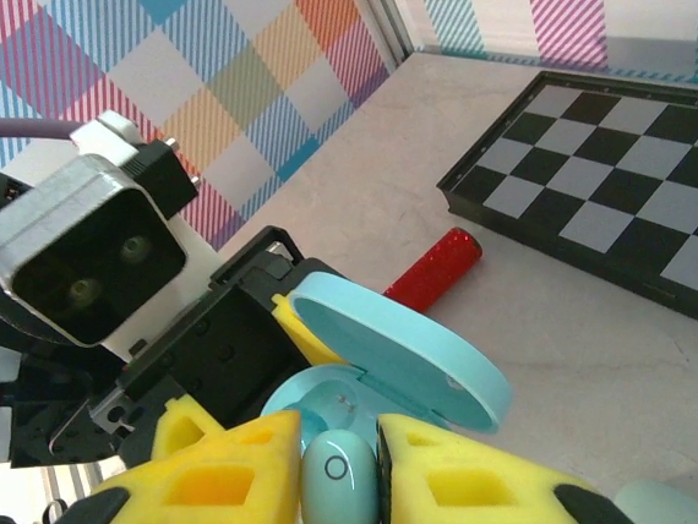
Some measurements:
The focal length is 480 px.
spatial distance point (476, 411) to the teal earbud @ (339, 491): 0.040 meters
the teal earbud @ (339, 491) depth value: 0.081 meters
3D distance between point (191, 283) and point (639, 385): 0.325 meters
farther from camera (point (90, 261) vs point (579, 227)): point (579, 227)
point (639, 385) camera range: 0.347 meters
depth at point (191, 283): 0.177 meters
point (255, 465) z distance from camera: 0.070 meters
